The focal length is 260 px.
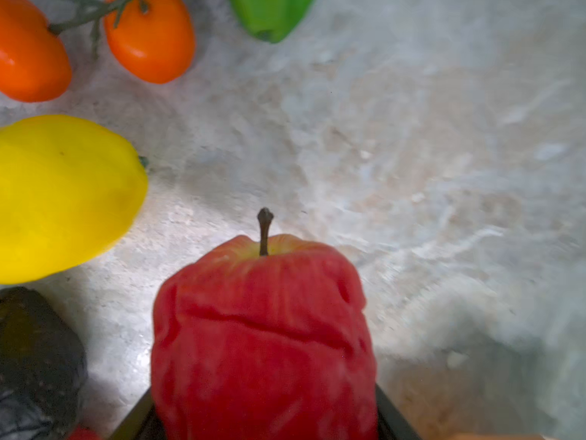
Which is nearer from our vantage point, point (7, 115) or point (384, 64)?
point (7, 115)

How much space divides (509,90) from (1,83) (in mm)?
316

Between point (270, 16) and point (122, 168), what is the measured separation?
0.098 meters

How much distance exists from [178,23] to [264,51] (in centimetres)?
5.5

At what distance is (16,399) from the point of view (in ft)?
0.303

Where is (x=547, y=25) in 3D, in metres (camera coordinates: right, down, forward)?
(0.189, -0.137, 0.226)

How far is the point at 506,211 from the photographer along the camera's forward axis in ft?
0.782

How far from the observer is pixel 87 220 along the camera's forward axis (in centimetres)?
9.3

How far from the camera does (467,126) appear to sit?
0.214 m

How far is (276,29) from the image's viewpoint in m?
0.132

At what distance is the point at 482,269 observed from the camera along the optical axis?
23.8cm

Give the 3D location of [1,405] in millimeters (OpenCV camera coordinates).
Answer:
(-122, 72, 89)

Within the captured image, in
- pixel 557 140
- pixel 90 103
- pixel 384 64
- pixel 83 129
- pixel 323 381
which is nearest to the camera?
pixel 323 381

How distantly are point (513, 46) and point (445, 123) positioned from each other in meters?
0.076

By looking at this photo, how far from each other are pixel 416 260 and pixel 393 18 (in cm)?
16.1

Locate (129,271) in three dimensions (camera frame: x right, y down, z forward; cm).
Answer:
(-10.2, 3.0, 14.6)

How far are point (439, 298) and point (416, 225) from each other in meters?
0.065

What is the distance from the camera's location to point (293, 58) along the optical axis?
16.5cm

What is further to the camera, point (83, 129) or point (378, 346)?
point (378, 346)

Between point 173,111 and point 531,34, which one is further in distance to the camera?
point 531,34

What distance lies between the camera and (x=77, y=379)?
117 millimetres

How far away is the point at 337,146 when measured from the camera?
0.182m

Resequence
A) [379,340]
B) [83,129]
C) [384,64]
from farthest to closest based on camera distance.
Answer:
1. [379,340]
2. [384,64]
3. [83,129]
